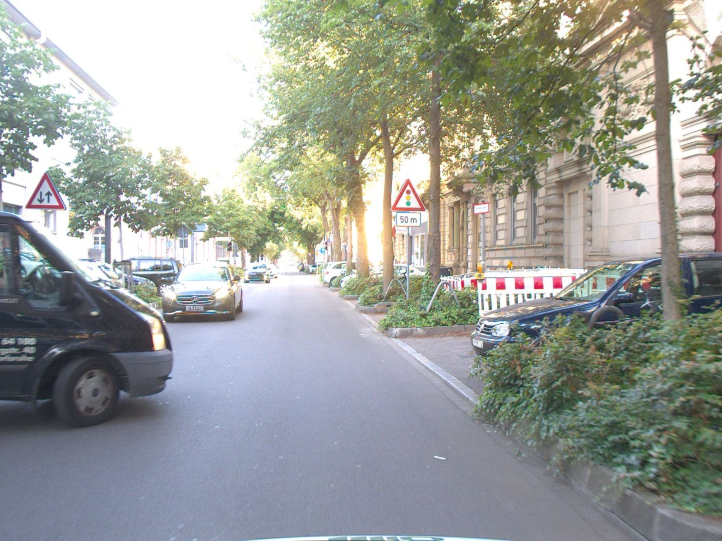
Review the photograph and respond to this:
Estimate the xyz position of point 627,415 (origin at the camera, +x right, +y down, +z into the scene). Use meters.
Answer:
(1.81, 0.93, 4.97)

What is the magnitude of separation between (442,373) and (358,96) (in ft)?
19.9

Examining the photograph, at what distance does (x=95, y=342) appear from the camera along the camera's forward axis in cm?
699

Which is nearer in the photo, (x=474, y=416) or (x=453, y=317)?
(x=474, y=416)

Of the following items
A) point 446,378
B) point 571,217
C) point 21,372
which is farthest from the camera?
point 571,217

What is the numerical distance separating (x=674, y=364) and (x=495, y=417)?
2.31 meters

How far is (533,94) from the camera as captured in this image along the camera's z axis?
7.85 metres

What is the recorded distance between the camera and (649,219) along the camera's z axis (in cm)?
1759

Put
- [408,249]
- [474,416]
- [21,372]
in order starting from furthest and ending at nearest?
[408,249] > [474,416] > [21,372]

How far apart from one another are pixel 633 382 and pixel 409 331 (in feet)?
28.7

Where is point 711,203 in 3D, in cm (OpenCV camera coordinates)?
(728, -134, 1527)

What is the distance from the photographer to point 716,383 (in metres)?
4.79

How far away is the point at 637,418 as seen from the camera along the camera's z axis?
4.83 meters

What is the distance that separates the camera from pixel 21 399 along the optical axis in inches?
260

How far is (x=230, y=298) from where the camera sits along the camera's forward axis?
732 inches

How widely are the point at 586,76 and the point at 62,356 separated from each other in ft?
19.6

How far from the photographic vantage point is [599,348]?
644cm

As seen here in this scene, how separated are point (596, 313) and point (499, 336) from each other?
62.4 inches

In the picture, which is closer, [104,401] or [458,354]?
[104,401]

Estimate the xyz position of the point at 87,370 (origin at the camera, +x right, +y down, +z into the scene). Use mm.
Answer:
(-2541, 885, 6729)

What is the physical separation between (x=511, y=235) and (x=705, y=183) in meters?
14.1

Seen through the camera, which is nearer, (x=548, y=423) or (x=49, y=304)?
(x=548, y=423)

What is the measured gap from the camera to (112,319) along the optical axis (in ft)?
22.5
